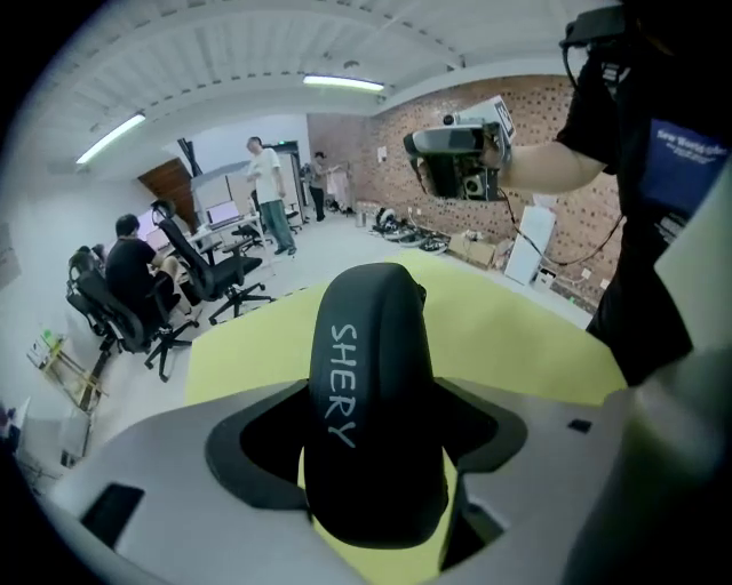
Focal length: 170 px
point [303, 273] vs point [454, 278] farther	point [303, 273]
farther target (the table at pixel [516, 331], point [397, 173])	point [397, 173]
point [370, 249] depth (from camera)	2.5 meters
